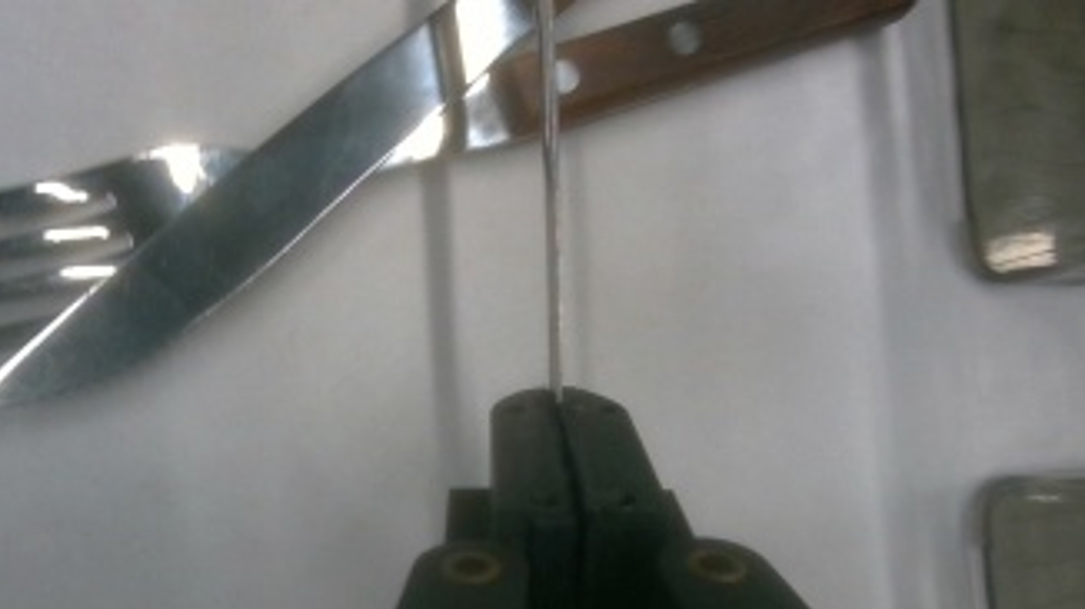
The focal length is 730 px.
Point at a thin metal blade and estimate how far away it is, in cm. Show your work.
Location: (257, 211)
Edges: (226, 175), (288, 248)
Size in the image = √((288 − 226)² + (248 − 175)²) = 96 px
Actual size ≈ 1.5 cm
Distance = focal length × actual size / size in the image = 730 × 1.5 / 96 = 11.4 cm
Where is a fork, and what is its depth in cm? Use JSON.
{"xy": [91, 211], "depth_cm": 11.0}
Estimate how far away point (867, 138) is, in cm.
15.6
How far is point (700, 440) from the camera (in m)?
0.140
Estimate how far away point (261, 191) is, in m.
0.111
